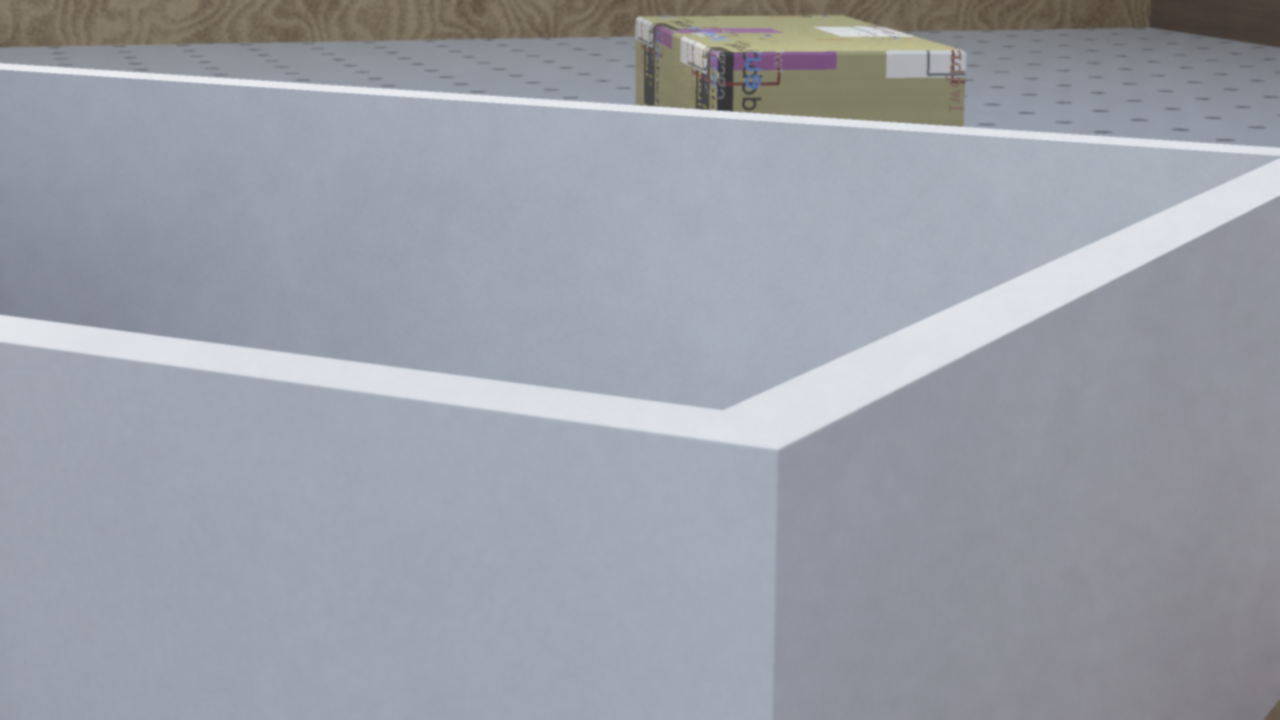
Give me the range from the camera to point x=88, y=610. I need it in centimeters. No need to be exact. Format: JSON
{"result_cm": 21}
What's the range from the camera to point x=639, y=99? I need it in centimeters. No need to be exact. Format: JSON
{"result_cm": 69}
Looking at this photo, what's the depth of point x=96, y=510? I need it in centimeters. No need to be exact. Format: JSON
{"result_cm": 21}
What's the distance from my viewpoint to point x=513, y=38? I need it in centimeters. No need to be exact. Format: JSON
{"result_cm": 147}
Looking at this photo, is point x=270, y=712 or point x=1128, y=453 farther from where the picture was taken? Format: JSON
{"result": "point x=1128, y=453"}
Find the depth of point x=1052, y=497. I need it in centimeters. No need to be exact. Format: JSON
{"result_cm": 23}
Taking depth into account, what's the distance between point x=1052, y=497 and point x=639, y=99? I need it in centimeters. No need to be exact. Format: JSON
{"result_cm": 47}
